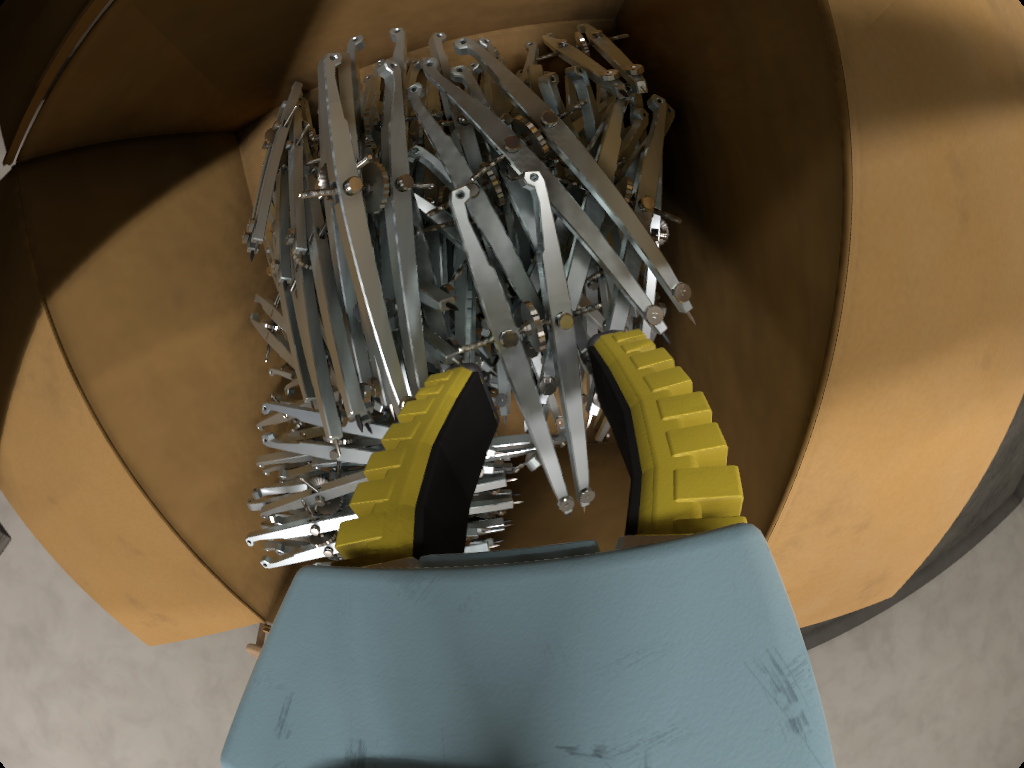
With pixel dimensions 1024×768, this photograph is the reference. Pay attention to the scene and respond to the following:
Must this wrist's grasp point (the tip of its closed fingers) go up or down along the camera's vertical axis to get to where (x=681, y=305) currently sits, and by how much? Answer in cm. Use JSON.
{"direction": "up", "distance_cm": 3.1}

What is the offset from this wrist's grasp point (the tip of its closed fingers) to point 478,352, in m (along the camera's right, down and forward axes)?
(-0.030, -0.020, 0.084)

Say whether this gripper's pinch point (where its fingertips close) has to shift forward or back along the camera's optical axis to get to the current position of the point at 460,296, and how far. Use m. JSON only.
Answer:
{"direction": "forward", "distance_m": 0.041}

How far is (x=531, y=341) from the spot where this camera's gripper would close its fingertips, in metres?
0.017

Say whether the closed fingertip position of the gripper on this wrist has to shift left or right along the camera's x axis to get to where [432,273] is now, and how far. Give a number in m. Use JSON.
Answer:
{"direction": "left", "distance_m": 0.043}

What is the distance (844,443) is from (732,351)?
0.063 metres

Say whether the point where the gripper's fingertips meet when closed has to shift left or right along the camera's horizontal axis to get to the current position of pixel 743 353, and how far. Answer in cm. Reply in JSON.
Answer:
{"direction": "right", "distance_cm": 7.8}

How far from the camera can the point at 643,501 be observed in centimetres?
6.7

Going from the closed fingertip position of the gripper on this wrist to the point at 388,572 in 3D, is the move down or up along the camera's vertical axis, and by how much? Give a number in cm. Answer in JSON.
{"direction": "down", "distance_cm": 2.8}

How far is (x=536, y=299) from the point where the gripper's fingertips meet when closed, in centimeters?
3.6

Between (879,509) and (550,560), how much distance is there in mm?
154

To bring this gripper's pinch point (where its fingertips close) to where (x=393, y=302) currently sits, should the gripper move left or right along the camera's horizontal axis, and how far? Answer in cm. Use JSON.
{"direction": "left", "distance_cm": 5.4}

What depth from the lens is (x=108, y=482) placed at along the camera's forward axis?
0.132 m

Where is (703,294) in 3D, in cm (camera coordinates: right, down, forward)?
(9.1, -4.3, 16.4)

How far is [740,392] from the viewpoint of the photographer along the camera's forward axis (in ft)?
0.443

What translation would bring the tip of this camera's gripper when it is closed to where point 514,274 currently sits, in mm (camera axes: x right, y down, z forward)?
(-10, -44, 4)

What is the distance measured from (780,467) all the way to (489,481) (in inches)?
6.70

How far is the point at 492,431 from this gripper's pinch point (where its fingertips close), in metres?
0.024

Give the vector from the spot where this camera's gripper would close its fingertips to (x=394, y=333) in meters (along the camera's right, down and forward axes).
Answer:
(-0.060, -0.023, 0.016)

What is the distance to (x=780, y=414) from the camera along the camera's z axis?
103 millimetres
